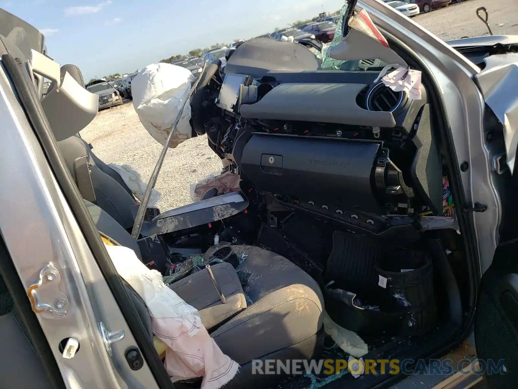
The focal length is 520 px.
Q1. From this vantage point, how far off is the door latch at (x=48, y=292)? Report lengths in centimeters. No need to be exact.
A1. ~109 cm.

Q2. For my depth test, please say which of the seat cushion at (x=271, y=306) and the spot at pixel (x=227, y=215) is the farther object.
A2. The spot at pixel (x=227, y=215).

Q3. Distance from the metal rod at (x=159, y=163) to the seat cushion at (x=271, y=306)? Report lengths in centimeters. No need to be exact.
A3. ~89 cm.

Q4. Less than 100 cm between the lens and the spot at pixel (x=421, y=94)?
A4. No.

Q5. Estimate the camera's range to the metal rod at (x=159, y=163). Report lengths in centimeters. No need to be exact.
A5. ~213 cm.

Q6. I'm wondering how far the spot at pixel (x=443, y=291) is from the door latch at (x=48, y=292). Report lengths in centimeters. No need to be exact.
A6. ~119 cm.

